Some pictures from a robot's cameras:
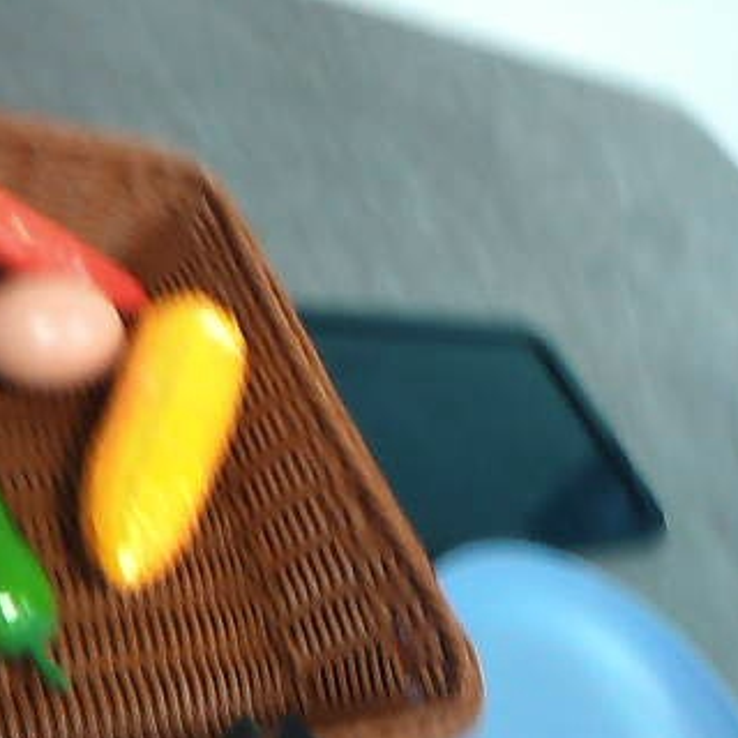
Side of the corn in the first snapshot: left.
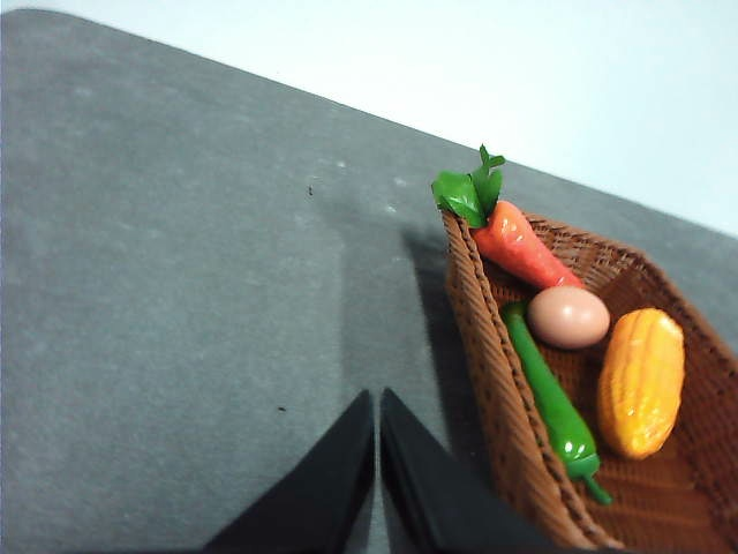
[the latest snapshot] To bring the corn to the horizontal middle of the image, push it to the left.
